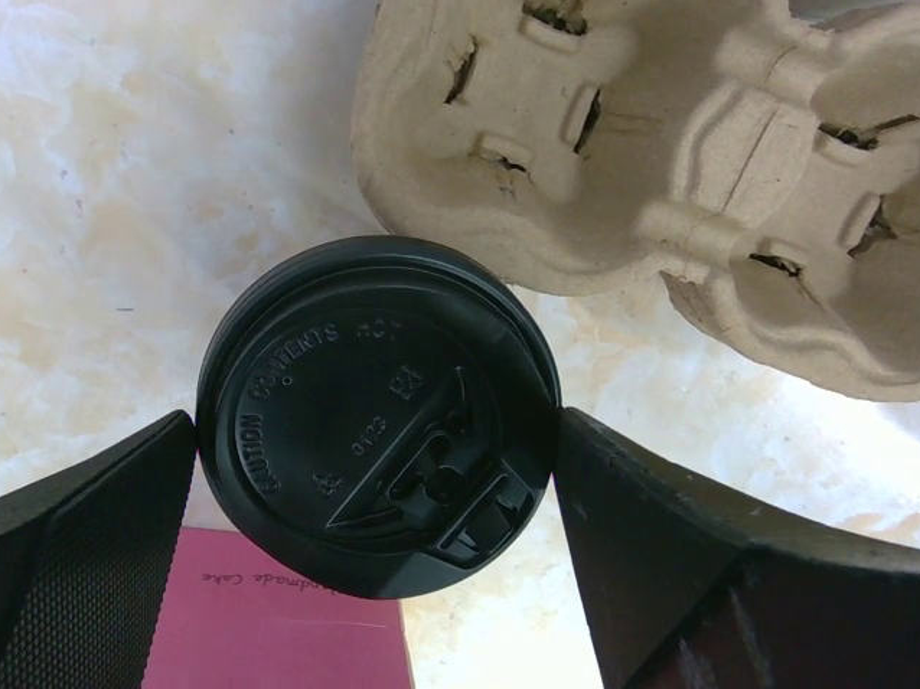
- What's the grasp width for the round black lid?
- 8.6 cm
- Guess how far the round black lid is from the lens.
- 14.1 cm
